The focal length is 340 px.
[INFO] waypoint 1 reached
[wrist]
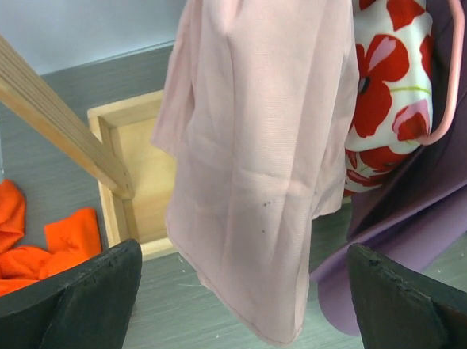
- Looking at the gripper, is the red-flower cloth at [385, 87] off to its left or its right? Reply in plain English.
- The red-flower cloth at [385, 87] is positioned to the gripper's right.
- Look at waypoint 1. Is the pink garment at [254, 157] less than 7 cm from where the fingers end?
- yes
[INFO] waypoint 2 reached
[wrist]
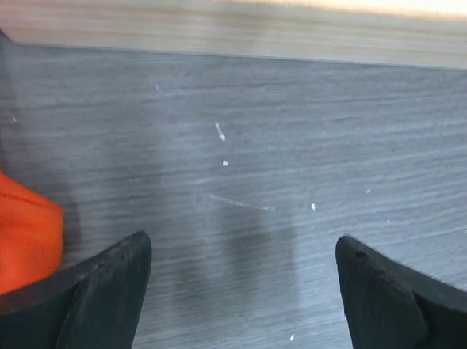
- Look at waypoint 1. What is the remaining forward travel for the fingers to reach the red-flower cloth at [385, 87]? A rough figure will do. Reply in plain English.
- Along the gripper's pointing direction, the red-flower cloth at [385, 87] lies ahead of the fingertips by 9 cm.
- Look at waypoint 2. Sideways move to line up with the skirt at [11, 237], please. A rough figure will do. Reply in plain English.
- The lateral shift required before the jaws line up with the skirt at [11, 237] is 9 cm to the left.
